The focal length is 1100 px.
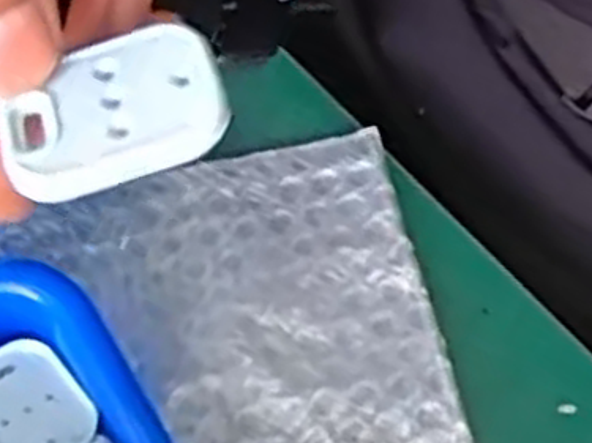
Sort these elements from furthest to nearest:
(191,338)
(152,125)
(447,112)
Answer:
(447,112), (191,338), (152,125)

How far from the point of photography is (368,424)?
1.051 feet

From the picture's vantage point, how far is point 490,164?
395 mm

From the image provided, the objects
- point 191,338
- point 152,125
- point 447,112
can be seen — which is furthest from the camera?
point 447,112

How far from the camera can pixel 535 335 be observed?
1.111 feet

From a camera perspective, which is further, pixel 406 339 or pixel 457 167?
pixel 457 167

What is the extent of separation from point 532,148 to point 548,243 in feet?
0.111

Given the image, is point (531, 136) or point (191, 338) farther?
point (531, 136)

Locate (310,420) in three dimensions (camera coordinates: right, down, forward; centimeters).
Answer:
(0.4, 5.7, 32.0)

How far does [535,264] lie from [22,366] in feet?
0.594

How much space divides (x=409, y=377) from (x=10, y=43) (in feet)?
0.591

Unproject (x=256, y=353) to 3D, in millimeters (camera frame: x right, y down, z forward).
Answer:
(-12, 39, 325)

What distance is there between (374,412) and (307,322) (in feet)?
0.107

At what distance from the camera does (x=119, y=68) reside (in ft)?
0.640

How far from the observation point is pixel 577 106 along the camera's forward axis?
1.161 feet

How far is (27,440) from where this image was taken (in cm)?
29.5

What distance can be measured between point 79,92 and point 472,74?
226 millimetres

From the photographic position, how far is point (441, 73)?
1.284ft

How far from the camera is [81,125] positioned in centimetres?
18.8

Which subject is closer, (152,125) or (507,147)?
(152,125)

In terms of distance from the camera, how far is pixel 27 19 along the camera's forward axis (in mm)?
184

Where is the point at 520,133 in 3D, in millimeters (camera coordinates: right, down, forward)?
(79, -31, 394)

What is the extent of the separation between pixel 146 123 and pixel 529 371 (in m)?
0.187
